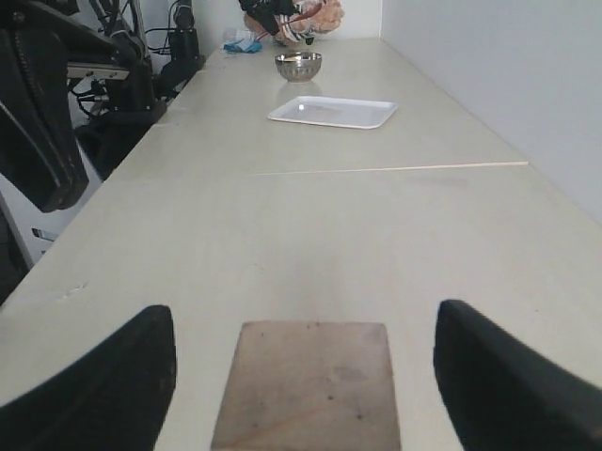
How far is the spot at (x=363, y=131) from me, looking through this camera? Roughly 94.7 cm.
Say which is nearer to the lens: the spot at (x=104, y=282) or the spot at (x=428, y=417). The spot at (x=428, y=417), I think.
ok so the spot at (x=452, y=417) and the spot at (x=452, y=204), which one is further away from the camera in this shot Probably the spot at (x=452, y=204).
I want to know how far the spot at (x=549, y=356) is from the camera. It's 40.7 cm away.
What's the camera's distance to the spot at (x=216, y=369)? Estimated at 40.9 cm.
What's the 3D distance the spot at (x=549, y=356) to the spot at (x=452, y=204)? I'd say 28.1 cm.
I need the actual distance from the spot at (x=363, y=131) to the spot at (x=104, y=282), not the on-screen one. approx 59.6 cm
